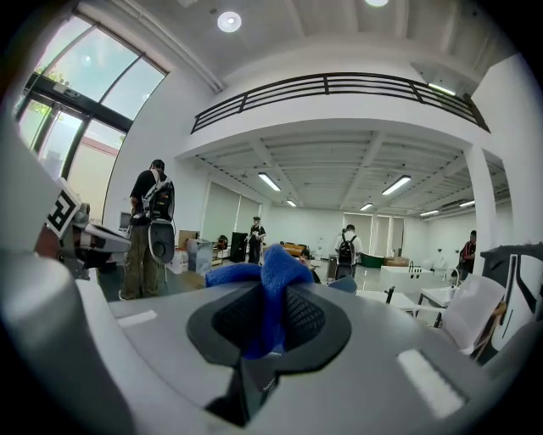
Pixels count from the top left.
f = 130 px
<question>Compute the depth of pixel [254, 246] in camera coordinates.
A: 392 centimeters
B: 224 centimeters</question>
<answer>A: 392 centimeters</answer>
<question>Guess how far pixel [339, 187] is from the lens.
A: 749 centimeters
B: 366 centimeters
C: 1535 centimeters
D: 178 centimeters</question>
<answer>B: 366 centimeters</answer>
<question>Check which of pixel [254, 126] and pixel [310, 114] is farther from the camera.
A: pixel [254, 126]
B: pixel [310, 114]</question>
<answer>A: pixel [254, 126]</answer>
<question>Tell me if pixel [302, 185] is beyond 980 centimeters from the camera.
A: No
B: Yes</question>
<answer>A: No</answer>
<question>Estimate the camera's range to pixel [240, 249].
A: 285 centimeters
B: 436 centimeters</question>
<answer>B: 436 centimeters</answer>
<question>Estimate the camera's range to pixel [193, 266].
A: 143 centimeters
B: 261 centimeters</question>
<answer>B: 261 centimeters</answer>
